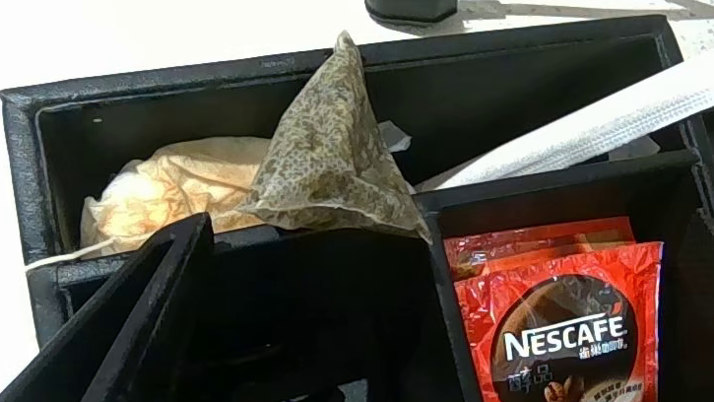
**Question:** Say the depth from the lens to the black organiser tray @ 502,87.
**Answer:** 16.9 centimeters

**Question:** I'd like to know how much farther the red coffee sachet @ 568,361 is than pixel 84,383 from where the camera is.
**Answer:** 8.5 centimeters

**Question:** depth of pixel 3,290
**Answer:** 20.1 centimeters

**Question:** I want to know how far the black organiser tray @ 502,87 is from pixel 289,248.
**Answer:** 7.6 centimeters

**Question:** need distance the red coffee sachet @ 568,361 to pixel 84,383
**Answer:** 12.8 centimeters

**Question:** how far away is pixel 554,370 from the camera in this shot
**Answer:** 16.8 centimeters

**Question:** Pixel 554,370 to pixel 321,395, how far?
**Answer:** 7.0 centimeters

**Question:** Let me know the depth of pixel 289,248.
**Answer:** 13.3 centimeters

